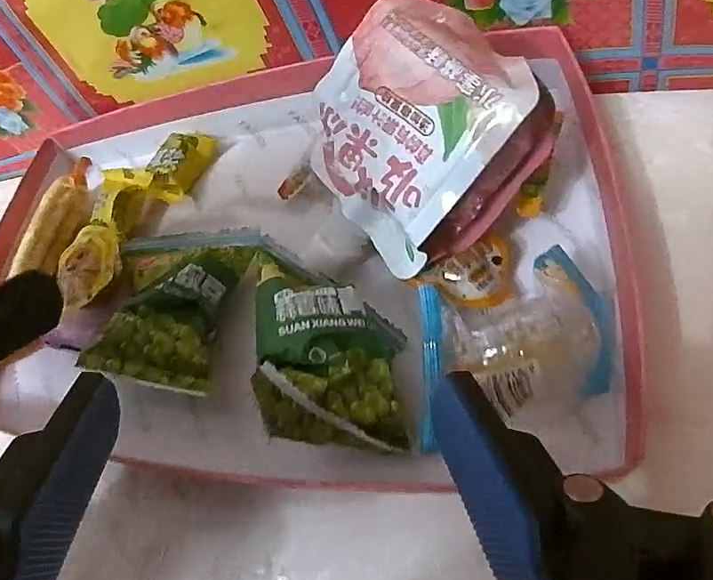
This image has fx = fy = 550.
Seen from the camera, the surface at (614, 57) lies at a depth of 20.4 centimeters.
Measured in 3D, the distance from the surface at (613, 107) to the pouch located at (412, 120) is 11.3 centimeters.
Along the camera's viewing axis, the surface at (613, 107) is 21.0 centimeters out.
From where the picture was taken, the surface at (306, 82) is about 23.6 centimeters away.
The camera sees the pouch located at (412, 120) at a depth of 15.7 centimeters.
